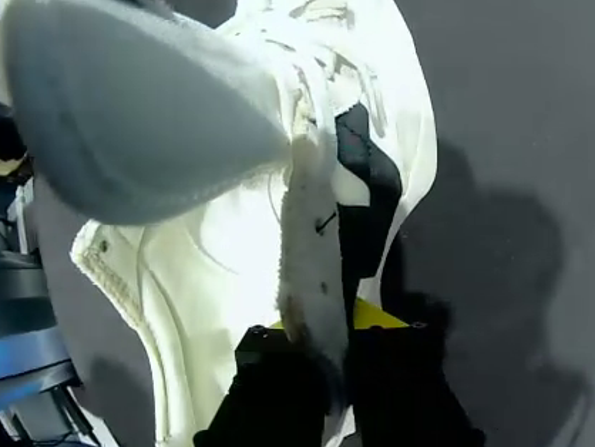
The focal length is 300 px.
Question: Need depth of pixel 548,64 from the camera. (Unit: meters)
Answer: 0.163 meters from the camera.

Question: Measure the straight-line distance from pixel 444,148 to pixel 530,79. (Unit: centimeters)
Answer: Roughly 10.6 centimeters in a straight line.

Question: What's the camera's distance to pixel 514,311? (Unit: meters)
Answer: About 0.173 meters from the camera.

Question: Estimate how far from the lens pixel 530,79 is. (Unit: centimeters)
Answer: That's 16.9 centimeters.

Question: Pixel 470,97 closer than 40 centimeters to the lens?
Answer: Yes

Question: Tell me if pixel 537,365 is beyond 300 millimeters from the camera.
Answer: No

